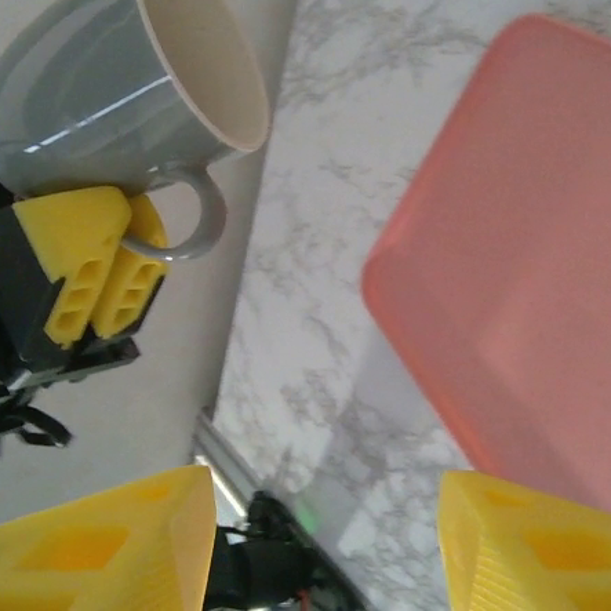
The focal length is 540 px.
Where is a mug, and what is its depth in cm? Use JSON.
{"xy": [111, 66], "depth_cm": 17.9}
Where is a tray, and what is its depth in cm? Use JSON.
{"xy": [600, 266], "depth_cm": 33.1}
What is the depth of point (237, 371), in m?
0.73
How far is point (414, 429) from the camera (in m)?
0.45
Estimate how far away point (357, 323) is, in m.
0.53
